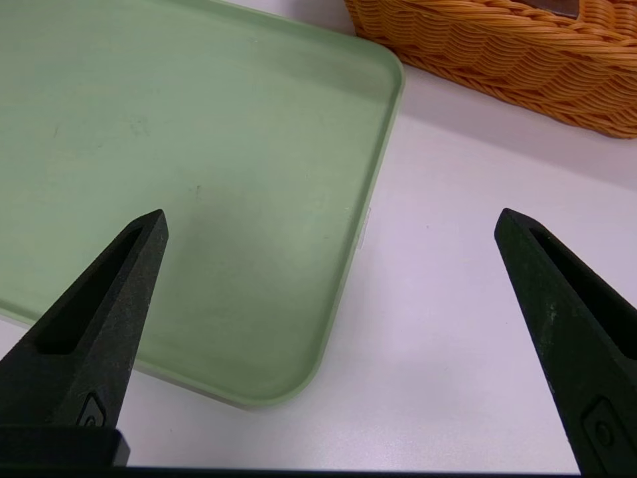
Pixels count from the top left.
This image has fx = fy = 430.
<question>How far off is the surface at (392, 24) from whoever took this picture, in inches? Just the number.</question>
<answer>11.8</answer>
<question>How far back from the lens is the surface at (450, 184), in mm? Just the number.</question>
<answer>301</answer>
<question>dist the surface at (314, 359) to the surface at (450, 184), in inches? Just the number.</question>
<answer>5.9</answer>
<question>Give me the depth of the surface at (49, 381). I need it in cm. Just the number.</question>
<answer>6.6</answer>
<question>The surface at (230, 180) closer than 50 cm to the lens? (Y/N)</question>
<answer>Y</answer>
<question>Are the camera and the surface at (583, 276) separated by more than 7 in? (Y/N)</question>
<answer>N</answer>
